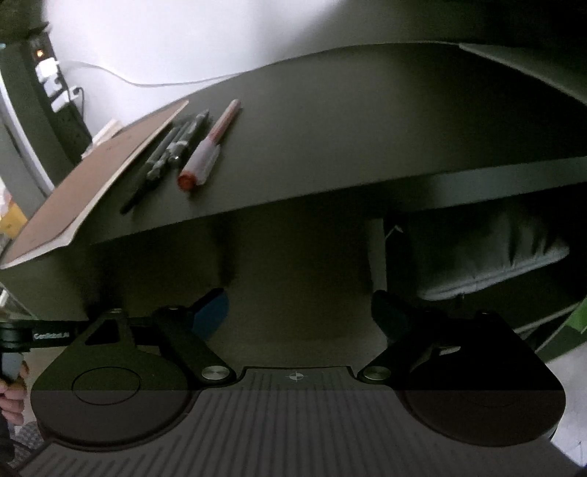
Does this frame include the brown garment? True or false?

false

Where along the depth axis is the marker at [208, 147], counting from the camera, in mm? If it isn't there, say null.

~159 mm

What's the camera depth reading for pixel [110, 396], in mm?

~40 mm

Give the pixel coordinates of a pale wall. If it isn't there, say null.

[175, 40]

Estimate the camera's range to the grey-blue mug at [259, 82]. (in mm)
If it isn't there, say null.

null

whats closer to the camera pixel [370, 28] or pixel [466, 74]

pixel [466, 74]

